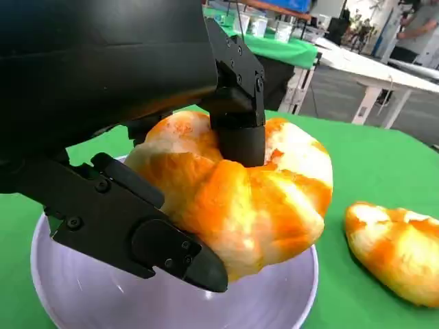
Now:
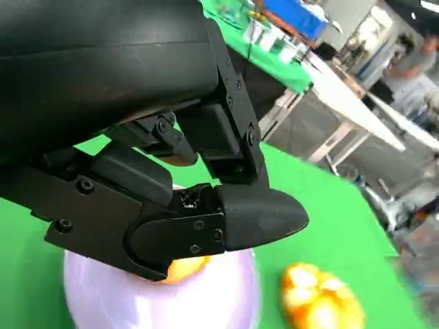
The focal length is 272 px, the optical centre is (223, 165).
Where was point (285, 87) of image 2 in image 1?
[293, 66]
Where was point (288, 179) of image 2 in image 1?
[319, 137]
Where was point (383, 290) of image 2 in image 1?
out of view
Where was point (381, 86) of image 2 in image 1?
[399, 50]
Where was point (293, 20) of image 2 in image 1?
[279, 1]
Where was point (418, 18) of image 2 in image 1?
out of view
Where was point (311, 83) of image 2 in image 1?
[318, 53]
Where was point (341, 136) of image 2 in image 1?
[372, 102]
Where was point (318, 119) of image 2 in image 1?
[344, 105]
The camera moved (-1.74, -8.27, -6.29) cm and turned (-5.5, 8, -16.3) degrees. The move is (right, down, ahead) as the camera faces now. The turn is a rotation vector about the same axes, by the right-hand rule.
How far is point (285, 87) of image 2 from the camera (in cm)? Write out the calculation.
Same point in image 1: (293, 66)
Lens distortion: small
With the camera's turn undone = (293, 66) rotated by (5.5, -8, 16.3) degrees = (284, 58)
Disparity in y = 58 - 87 = -29 px
Pixels from centre = 58 - 165 = -107 px
Depth = (focal length * move down - pixels from centre * move ahead) / disparity = (272 * (-8.27) - (-107) * (-6.29)) / (-29) = (-2249.44 - 673.03) / (-29) = -2922.47 / (-29) = 100.8 cm
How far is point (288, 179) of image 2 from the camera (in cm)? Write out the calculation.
Same point in image 1: (319, 137)
Lens distortion: small
With the camera's turn undone = (319, 137) rotated by (5.5, -8, 16.3) degrees = (287, 134)
Disparity in y = 134 - 179 = -45 px
Pixels from centre = 134 - 165 = -31 px
Depth = (focal length * move down - pixels from centre * move ahead) / disparity = (272 * (-8.27) - (-31) * (-6.29)) / (-45) = (-2249.44 - 194.99) / (-45) = -2444.43 / (-45) = 54.3 cm
